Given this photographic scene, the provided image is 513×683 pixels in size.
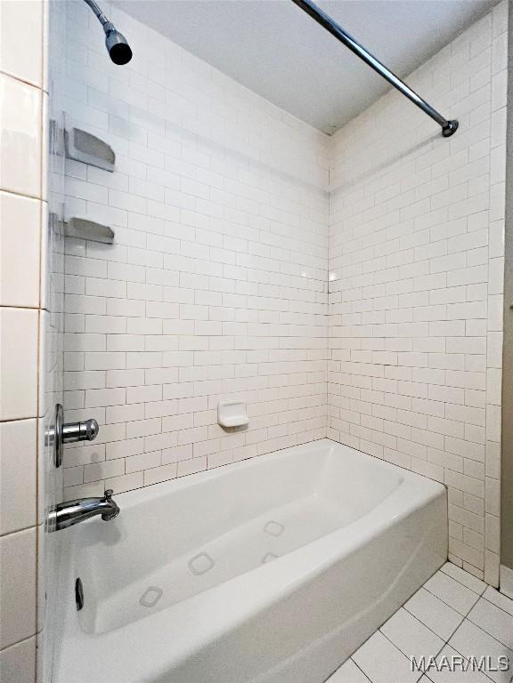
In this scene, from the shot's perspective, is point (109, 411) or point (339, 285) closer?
point (109, 411)

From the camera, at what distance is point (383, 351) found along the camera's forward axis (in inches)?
67.4

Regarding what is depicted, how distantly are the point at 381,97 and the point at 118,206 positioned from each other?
5.76 feet

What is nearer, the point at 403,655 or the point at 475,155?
the point at 403,655

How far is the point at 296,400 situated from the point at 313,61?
2.00m

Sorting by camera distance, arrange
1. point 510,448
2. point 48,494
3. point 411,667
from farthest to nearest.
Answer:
point 510,448
point 411,667
point 48,494

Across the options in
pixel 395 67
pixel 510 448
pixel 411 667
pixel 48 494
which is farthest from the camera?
pixel 395 67

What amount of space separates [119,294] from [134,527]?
1062 mm

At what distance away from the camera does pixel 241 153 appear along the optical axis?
5.47ft

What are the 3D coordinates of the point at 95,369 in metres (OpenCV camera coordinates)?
(-0.73, 0.13, 1.25)

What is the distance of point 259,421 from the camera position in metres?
1.75

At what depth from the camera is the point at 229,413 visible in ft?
5.30

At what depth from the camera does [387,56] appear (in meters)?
1.48

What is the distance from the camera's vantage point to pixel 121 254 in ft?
4.28

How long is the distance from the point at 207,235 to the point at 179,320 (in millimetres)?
512

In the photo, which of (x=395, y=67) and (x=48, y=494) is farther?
(x=395, y=67)

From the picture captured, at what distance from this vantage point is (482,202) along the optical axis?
4.26 feet

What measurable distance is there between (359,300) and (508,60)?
1.24m

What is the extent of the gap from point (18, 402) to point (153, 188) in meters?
1.33

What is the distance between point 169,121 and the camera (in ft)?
4.69

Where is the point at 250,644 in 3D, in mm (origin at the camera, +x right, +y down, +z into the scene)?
(-16, 819, 738)

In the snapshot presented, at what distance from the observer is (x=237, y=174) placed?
165 centimetres

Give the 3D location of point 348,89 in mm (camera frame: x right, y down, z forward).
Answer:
(564, -1546, 1673)
